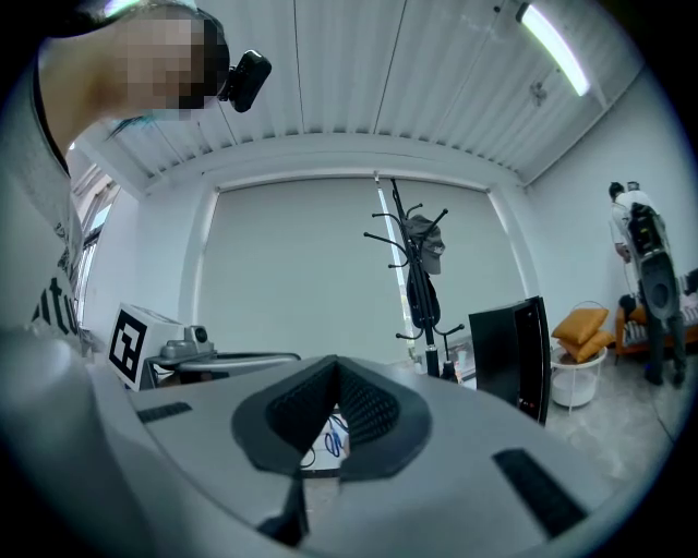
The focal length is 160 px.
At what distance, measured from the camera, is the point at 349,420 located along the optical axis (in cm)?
8.4

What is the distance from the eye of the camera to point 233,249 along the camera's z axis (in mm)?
1261

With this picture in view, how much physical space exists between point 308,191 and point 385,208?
2.498 feet

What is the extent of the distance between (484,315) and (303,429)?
1.25 m

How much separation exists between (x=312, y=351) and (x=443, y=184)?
2.29 m

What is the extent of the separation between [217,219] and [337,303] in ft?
4.60

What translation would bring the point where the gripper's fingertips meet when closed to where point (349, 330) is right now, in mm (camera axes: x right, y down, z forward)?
(65, 330, 1060)

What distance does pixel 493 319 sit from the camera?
0.79 meters

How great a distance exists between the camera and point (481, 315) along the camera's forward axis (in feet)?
2.91

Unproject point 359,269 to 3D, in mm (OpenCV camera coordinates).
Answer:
(140, -67, 1293)

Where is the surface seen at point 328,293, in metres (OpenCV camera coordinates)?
(-0.095, 0.116, 1.222)

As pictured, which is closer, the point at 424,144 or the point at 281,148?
the point at 281,148

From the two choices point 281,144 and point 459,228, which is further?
point 459,228

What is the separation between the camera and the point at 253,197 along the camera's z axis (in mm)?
1416

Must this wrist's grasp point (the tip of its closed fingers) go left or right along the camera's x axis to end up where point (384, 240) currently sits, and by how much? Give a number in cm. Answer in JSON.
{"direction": "right", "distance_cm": 19.8}

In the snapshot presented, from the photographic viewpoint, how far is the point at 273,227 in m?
1.34

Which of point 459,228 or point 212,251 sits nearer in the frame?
point 212,251

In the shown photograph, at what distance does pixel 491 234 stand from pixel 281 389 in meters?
2.43

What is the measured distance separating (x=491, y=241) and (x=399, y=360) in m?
1.73

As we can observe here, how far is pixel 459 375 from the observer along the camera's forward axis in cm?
111.5

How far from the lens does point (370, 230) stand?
1397 mm

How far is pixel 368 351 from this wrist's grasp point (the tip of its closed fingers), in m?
1.16

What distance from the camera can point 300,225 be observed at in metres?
1.36

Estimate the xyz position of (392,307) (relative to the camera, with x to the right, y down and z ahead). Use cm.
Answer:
(39.2, 23.2, 123.9)

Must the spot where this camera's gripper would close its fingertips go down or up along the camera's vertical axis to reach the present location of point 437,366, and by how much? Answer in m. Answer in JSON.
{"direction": "down", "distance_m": 0.300}
